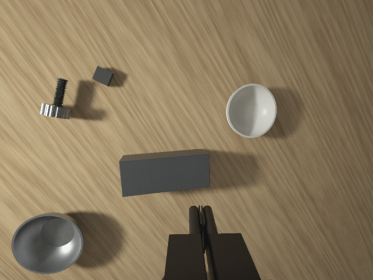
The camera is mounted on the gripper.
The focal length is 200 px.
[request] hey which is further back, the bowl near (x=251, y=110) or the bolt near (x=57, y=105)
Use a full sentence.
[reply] Between the bolt near (x=57, y=105) and the bowl near (x=251, y=110), the one that lies farther from the camera is the bowl.
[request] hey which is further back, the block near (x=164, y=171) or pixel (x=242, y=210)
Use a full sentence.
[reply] Between pixel (x=242, y=210) and the block near (x=164, y=171), the one that lies farther from the camera is pixel (x=242, y=210).
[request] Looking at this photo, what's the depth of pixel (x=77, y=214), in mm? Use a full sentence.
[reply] The distance from the camera to pixel (x=77, y=214) is 339 millimetres.
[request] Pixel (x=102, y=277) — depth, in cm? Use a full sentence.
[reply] From where the picture was taken, pixel (x=102, y=277) is about 36 centimetres away.
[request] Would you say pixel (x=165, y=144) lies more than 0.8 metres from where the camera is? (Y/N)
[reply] N
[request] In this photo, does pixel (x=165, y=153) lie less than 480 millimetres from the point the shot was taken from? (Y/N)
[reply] Y
